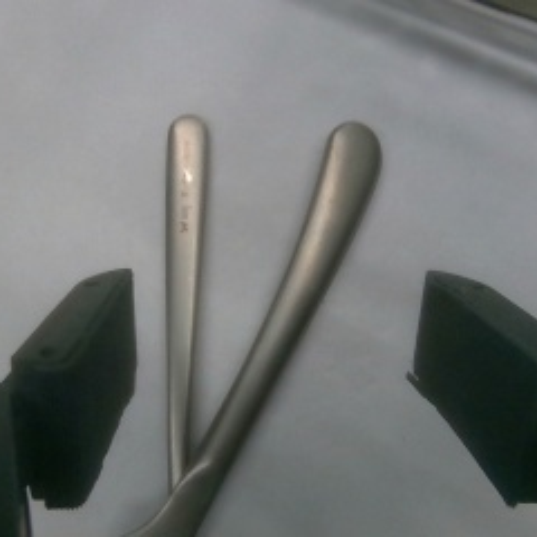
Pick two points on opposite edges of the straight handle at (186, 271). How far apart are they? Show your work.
True size ≈ 10.8 cm
Edge pixels: (186, 117), (186, 466)
Size in pixels = 466 − 117 = 349 px
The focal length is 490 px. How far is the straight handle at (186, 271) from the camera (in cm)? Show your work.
Distance = focal length × true size ÷ size in pixels = 490 × 10.8 ÷ 349 = 15.2 cm
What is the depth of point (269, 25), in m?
0.16
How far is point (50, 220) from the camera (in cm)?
15.8
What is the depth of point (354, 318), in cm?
14.5
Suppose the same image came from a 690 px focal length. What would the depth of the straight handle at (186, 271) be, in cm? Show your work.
Distance = focal length × true size ÷ size in pixels = 690 × 10.8 ÷ 349 = 21.4 cm
